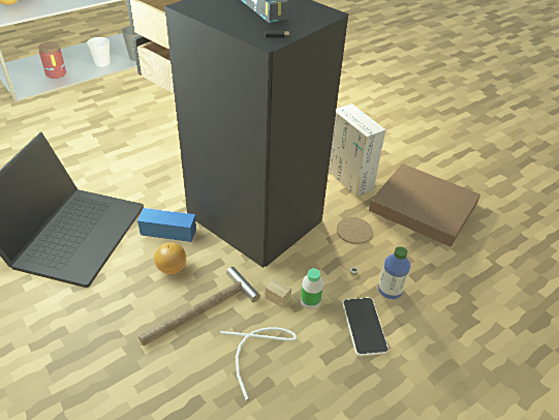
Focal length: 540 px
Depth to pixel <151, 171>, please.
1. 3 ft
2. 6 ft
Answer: 2
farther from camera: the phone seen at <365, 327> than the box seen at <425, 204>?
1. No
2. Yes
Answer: 1
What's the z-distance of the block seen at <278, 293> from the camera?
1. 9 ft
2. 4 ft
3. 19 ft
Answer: 2
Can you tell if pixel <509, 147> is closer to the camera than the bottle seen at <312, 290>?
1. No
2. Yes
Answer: 1
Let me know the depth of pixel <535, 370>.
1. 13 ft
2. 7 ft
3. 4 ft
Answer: 3
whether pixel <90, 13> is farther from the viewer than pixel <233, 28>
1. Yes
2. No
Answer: 1
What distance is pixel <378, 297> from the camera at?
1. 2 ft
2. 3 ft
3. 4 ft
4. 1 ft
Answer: 3
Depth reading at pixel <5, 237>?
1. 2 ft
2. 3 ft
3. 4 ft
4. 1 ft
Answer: 3
